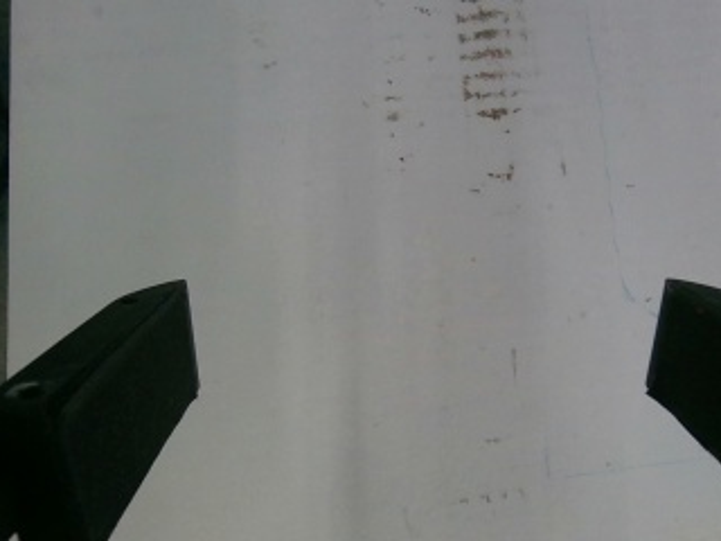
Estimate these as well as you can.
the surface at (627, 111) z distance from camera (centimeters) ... 26.7
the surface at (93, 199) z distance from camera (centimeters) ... 23.7
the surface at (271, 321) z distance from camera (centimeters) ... 23.8
